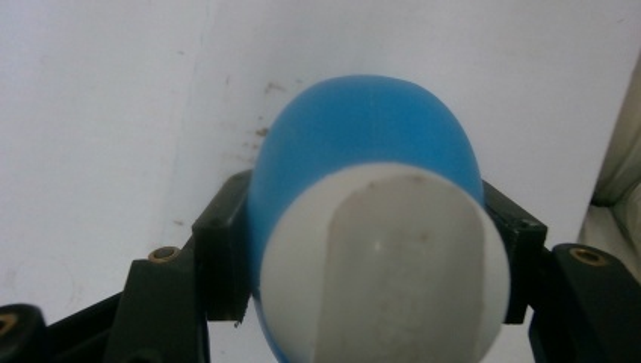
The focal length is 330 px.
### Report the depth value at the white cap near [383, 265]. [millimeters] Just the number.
63

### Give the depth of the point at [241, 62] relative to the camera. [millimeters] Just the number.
235

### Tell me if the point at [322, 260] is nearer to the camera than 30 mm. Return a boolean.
false

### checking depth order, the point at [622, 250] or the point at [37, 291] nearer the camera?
point at [37, 291]

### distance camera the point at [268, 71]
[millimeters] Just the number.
235

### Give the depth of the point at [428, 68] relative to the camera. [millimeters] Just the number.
231

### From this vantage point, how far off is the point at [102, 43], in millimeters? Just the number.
237

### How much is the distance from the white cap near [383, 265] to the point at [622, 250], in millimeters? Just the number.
458

